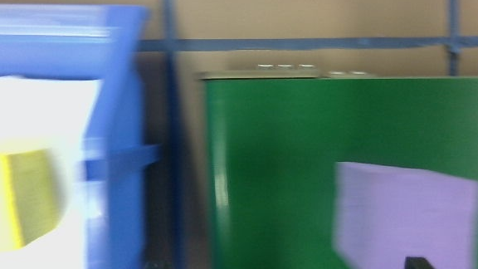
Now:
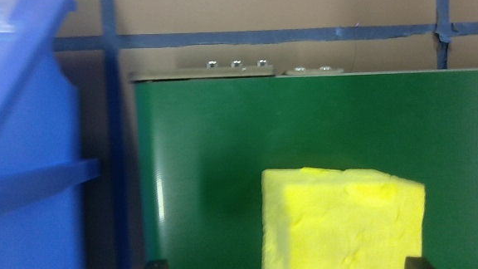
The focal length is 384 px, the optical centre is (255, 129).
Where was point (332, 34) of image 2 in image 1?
[359, 43]
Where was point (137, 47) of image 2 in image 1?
[192, 50]
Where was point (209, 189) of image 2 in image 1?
[262, 171]
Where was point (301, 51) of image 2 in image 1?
[332, 57]
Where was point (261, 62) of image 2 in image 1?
[302, 66]
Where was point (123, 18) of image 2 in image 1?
[180, 25]
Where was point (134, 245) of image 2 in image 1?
[185, 221]
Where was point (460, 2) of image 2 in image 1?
[469, 19]
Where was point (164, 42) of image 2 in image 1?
[215, 47]
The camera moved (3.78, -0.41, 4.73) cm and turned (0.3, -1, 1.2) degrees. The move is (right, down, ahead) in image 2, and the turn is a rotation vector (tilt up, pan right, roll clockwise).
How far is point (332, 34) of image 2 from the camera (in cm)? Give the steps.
Match in image 1: (359, 43)
Lens distortion: small
With the camera's turn undone = (359, 43) rotated by (-0.3, 1, -1.2) degrees = (364, 42)
Disparity in x = 364 - 332 = 32 px
Pixels from centre = 364 - 255 = 109 px
Depth = (focal length * move right - pixels from centre * move ahead) / disparity = (384 * 3.78 - 109 * 4.73) / 32 = (1451.52 - 515.57) / 32 = 935.95 / 32 = 29.2 cm
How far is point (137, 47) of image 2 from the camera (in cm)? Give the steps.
Match in image 1: (192, 50)
Lens distortion: small
With the camera's turn undone = (192, 50) rotated by (-0.3, 1, -1.2) degrees = (197, 54)
Disparity in x = 197 - 137 = 60 px
Pixels from centre = 197 - 255 = -58 px
Depth = (focal length * move right - pixels from centre * move ahead) / disparity = (384 * 3.78 - (-58) * 4.73) / 60 = (1451.52 - (-274.34)) / 60 = 1725.86 / 60 = 28.8 cm
